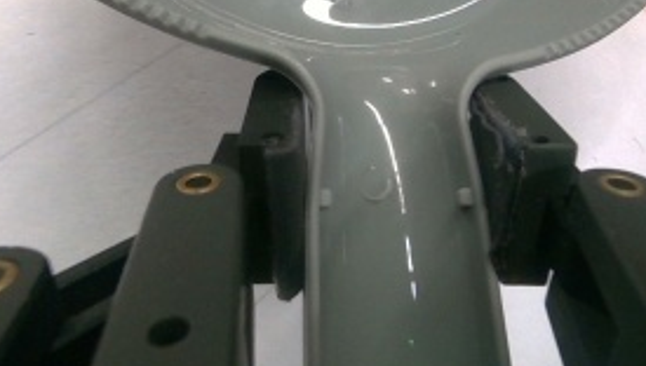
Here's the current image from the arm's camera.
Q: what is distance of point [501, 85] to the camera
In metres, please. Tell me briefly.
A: Maybe 0.101 m.
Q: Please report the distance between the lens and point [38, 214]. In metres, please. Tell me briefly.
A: Estimated at 0.166 m.
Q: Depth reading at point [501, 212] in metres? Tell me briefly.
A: Roughly 0.086 m.
